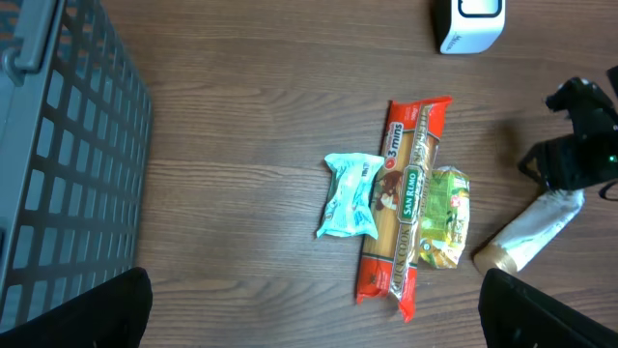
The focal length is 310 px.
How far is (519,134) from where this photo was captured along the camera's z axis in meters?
0.510

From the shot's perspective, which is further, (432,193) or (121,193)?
(432,193)

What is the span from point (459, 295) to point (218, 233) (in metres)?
0.350

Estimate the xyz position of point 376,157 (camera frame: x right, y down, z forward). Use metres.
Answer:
(0.092, -0.026, 0.450)

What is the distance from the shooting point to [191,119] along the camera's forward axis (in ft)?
1.541

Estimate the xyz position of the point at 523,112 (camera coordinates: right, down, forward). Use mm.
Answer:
(355, -104, 520)

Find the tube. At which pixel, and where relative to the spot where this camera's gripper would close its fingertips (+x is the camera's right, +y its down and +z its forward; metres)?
(528, 237), offset (0.297, 0.051, 0.328)

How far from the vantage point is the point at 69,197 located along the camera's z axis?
25.1 centimetres

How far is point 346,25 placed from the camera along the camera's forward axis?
0.530 meters

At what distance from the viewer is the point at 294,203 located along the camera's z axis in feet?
1.488

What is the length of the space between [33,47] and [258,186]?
292mm

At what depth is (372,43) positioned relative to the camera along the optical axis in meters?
0.526

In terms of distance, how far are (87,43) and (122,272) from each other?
25.1 centimetres

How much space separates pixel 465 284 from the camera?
1.463 feet

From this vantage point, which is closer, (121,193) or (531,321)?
(531,321)

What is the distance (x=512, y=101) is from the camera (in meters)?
0.523

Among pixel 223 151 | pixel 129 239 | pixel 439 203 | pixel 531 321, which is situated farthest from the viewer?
pixel 223 151

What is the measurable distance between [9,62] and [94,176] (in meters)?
0.120
